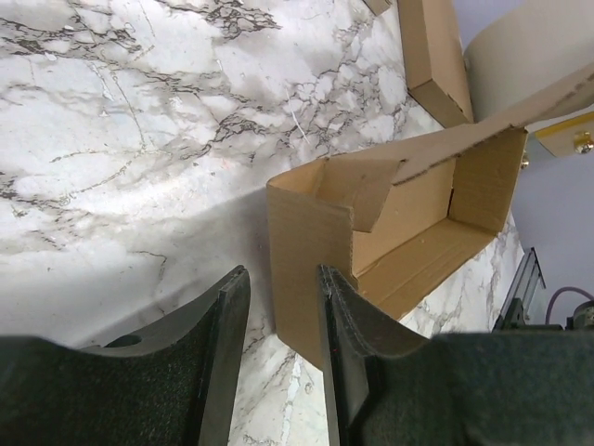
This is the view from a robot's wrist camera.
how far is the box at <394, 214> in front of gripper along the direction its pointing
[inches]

around 4.0 inches

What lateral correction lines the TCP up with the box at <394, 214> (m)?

0.080 metres right

